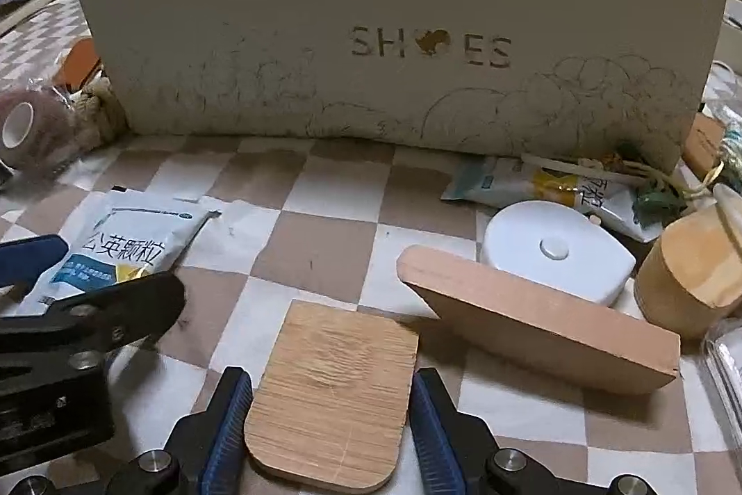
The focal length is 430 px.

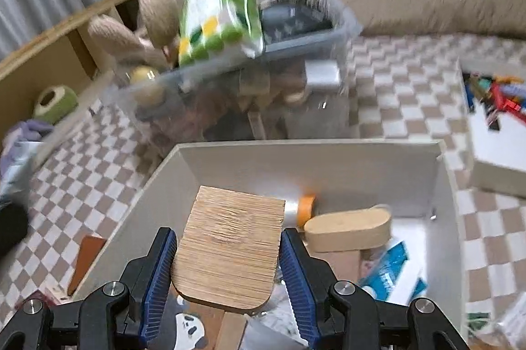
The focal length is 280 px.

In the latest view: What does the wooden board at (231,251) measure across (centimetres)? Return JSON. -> {"answer_cm": 4.1}
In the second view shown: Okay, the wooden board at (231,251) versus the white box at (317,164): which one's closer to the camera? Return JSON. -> {"answer": "wooden board"}
